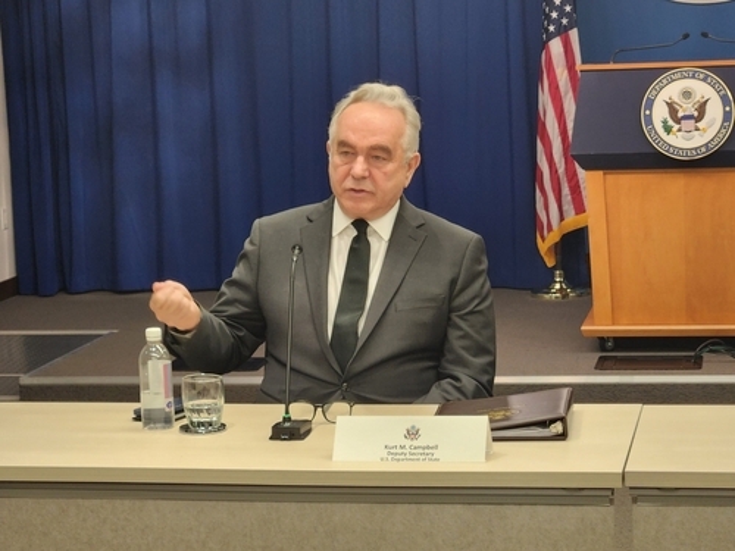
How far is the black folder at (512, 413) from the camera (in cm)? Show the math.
Edge pixels: (436, 413), (568, 413)
True size ≈ 24.1 cm
Apparent size = 568 − 436 = 132 px
Focal length ≈ 1270 px
Distance = focal length × true size / apparent size = 1270 × 24.1 / 132 = 231.9 cm
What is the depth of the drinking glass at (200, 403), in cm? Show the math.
Edge pixels: (202, 373), (201, 433)
True size ≈ 11.7 cm
Apparent size = √((202 − 201)² + (433 − 373)²) = 60 px
Distance = focal length × true size / apparent size = 1270 × 11.7 / 60 = 247.7 cm
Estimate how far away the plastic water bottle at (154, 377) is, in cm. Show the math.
Edge pixels: (153, 326), (158, 429)
True size ≈ 20.0 cm
Apparent size = √((158 − 153)² + (429 − 326)²) = 103 px
Distance = focal length × true size / apparent size = 1270 × 20.0 / 103 = 246.6 cm
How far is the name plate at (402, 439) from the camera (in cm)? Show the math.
Edge pixels: (333, 439), (492, 439)
True size ≈ 26.5 cm
Apparent size = 492 − 333 = 159 px
Distance = focal length × true size / apparent size = 1270 × 26.5 / 159 = 211.7 cm
